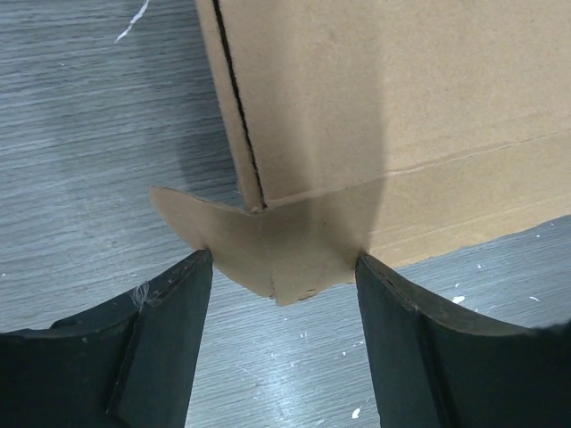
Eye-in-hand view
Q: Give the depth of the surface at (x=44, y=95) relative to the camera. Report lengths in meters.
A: The camera is separated from the surface at (x=44, y=95) by 0.144 m.
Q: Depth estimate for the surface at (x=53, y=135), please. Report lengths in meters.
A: Seen from the camera, the surface at (x=53, y=135) lies at a depth of 0.150 m.
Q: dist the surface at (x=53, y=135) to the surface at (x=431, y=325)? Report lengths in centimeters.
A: Measured point to point, the surface at (x=53, y=135) and the surface at (x=431, y=325) are 16.3 cm apart.
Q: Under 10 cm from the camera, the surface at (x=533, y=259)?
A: no
